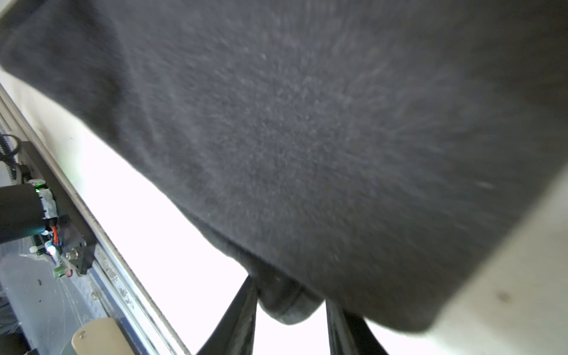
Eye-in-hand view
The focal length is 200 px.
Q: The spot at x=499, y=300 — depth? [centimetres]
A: 8.0
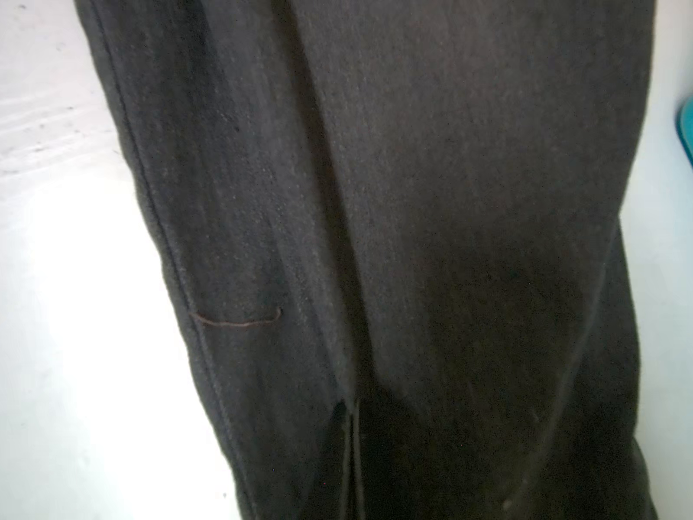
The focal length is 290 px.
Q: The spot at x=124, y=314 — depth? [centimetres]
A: 10.1
